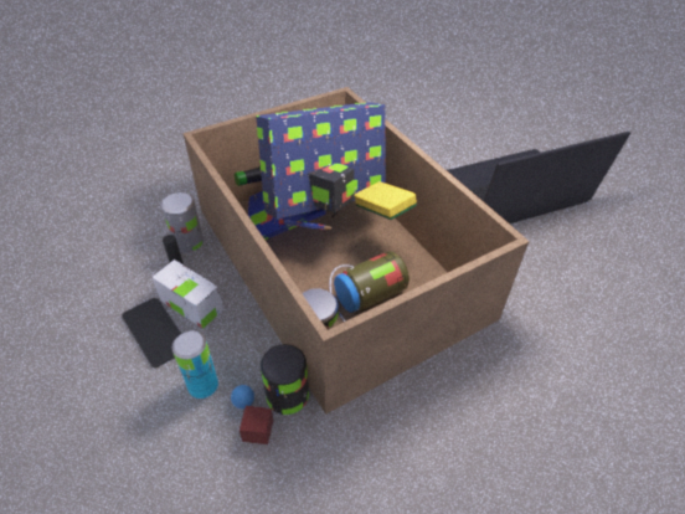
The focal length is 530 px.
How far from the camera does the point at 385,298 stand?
1047 mm

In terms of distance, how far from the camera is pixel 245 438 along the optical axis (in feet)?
2.825

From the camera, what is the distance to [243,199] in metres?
1.282

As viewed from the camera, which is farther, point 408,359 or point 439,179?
point 439,179

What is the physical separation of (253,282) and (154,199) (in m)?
0.433

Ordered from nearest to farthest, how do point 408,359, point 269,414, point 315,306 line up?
1. point 269,414
2. point 408,359
3. point 315,306

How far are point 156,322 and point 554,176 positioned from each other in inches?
35.00

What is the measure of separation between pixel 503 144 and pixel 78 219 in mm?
1116

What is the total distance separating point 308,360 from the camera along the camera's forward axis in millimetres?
870

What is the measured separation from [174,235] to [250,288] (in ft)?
0.681

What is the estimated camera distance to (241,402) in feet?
2.907

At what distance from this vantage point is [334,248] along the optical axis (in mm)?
1176

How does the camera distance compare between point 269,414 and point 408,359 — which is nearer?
point 269,414

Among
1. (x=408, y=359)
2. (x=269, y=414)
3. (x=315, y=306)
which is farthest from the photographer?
(x=315, y=306)

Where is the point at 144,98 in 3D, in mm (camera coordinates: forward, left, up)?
(1613, 604, 483)

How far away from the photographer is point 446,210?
1049 millimetres

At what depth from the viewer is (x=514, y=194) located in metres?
1.148

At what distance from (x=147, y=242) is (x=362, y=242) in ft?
1.588

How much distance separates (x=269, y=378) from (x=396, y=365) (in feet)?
0.759

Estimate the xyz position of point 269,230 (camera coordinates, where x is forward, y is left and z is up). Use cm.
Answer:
(112.1, 15.4, 5.7)

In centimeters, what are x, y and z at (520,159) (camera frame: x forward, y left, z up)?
(105.9, -36.1, 19.7)

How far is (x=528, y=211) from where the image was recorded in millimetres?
1228
